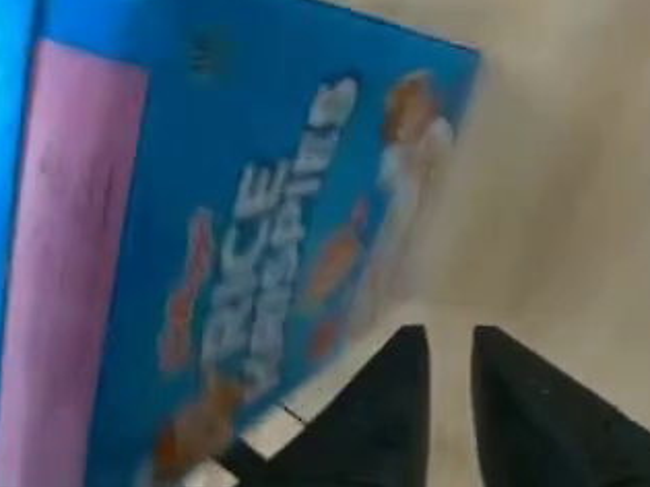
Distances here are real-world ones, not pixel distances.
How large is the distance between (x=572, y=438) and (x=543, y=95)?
0.116m

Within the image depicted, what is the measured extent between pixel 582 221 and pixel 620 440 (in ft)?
0.357

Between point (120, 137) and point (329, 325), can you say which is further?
point (329, 325)

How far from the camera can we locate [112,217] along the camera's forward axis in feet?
0.226

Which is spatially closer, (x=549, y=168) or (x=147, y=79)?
(x=147, y=79)

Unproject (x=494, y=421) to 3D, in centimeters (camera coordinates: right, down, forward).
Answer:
(2.2, 2.3, 8.3)

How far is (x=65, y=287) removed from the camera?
0.071 meters

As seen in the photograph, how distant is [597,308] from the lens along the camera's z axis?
0.548 feet

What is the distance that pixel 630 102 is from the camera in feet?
0.505

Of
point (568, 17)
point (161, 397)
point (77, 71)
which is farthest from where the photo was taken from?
point (568, 17)

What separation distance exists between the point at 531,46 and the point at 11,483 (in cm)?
14.2

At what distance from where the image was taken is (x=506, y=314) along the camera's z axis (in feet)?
0.585

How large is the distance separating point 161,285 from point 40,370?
1.5 cm

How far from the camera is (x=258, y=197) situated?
0.300 ft

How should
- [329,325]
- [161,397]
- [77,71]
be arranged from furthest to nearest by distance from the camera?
1. [329,325]
2. [161,397]
3. [77,71]

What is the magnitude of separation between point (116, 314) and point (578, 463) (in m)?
0.049

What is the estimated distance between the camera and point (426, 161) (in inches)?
6.33

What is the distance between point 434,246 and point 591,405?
0.365ft

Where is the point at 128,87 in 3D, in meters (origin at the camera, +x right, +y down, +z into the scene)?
(-0.018, -0.015, 0.065)

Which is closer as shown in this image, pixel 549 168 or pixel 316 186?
pixel 316 186

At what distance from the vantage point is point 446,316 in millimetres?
186

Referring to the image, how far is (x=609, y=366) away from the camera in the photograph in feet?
0.554

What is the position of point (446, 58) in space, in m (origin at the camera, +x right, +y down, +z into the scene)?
(0.026, -0.040, 0.142)
